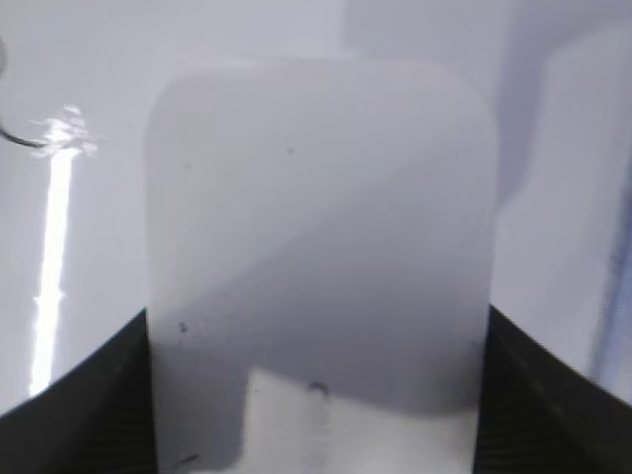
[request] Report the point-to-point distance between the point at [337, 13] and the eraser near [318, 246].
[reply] Roughly 145 mm
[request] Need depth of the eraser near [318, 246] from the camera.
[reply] Roughly 103 mm
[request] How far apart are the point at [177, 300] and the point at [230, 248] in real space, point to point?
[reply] Roughly 14 mm
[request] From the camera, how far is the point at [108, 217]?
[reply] Roughly 248 mm
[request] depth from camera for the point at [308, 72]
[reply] Roughly 99 mm
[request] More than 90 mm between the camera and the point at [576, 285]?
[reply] Yes
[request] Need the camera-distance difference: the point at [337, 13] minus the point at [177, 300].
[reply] Roughly 112 mm
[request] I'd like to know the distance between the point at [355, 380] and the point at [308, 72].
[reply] Roughly 61 mm
